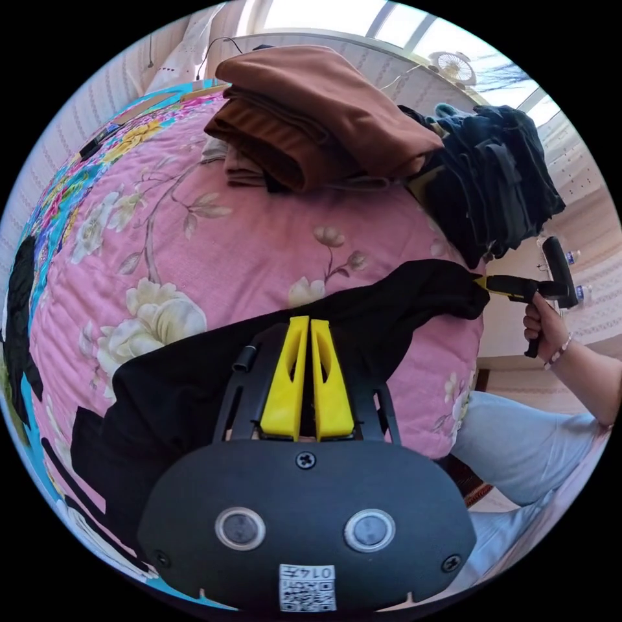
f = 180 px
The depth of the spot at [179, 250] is 19 cm.
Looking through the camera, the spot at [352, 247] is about 24 cm away.
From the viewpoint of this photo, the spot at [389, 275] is 24 cm away.
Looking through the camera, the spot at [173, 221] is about 19 cm away.
